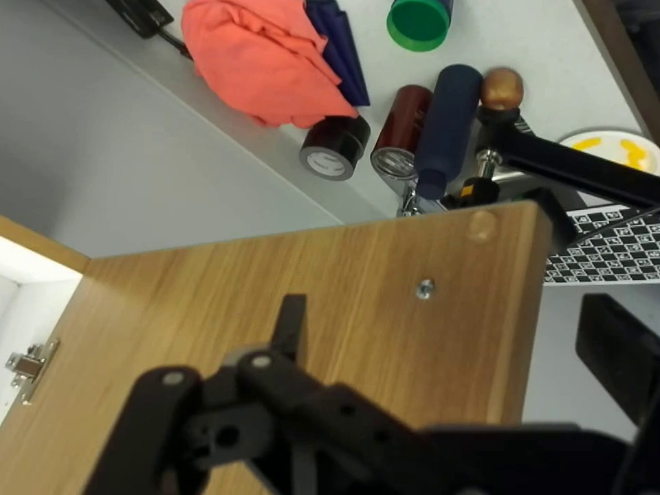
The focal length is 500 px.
(1) Tell me which of the surface at <624, 168> and the surface at <199, 144> is more distant from the lens.
Solution: surface at <199, 144>
(2) How far back from the lens is the surface at <653, 449>? (in cm)
Solution: 7.9
(3) Tell me the distance between the surface at <125, 26> and the surface at <199, 144>. (in cm)
Solution: 22.9
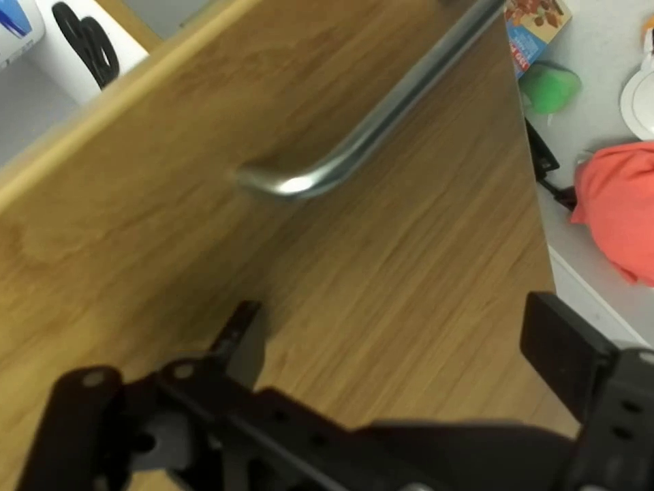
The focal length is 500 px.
(4) Tell me which of the surface at <527, 312> and the surface at <614, 232> is more distant from the lens.
Solution: surface at <614, 232>
(5) How far back from the lens is the surface at <601, 93>? (in cm)
Solution: 76.0
(6) Tell me the distance between the surface at <48, 97> and the surface at <614, 232>. (in cm)
Solution: 86.4
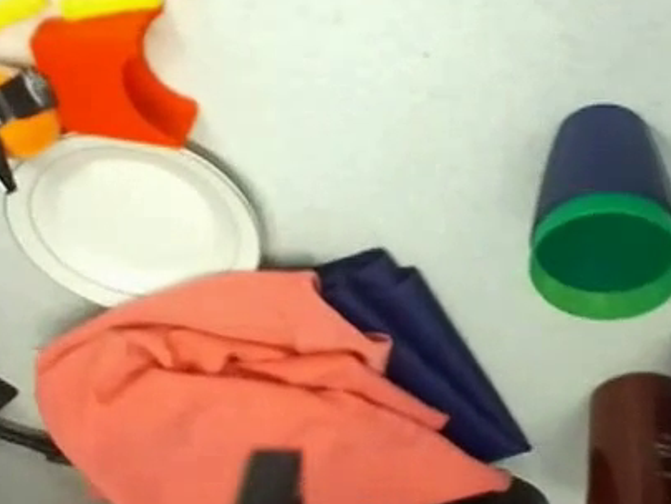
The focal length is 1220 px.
(7) Tell me which of the surface at <469, 300> and the surface at <617, 148> is more distant from the lens.
Solution: surface at <469, 300>
(8) How far back from the lens is the surface at <164, 141>? (in cm)
Solution: 66.0
(9) Tell me the distance between the surface at <653, 276> and the surface at <642, 431>. (in cm)
Solution: 18.6
